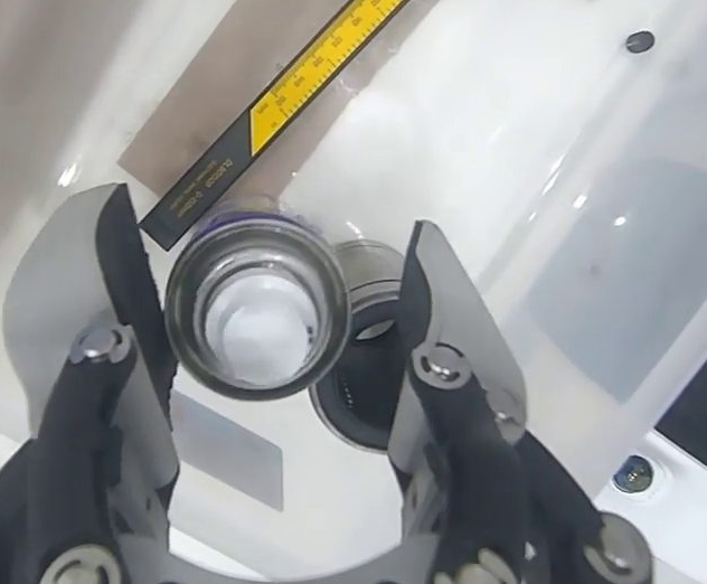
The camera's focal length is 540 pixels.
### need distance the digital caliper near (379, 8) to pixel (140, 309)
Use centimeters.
Close to 14.5 centimeters.

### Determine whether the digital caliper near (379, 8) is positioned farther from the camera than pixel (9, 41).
yes

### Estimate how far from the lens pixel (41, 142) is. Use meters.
Pixel (41, 142) sits about 0.175 meters away.

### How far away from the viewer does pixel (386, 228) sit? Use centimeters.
It's 21.9 centimeters away.

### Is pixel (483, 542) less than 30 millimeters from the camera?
no

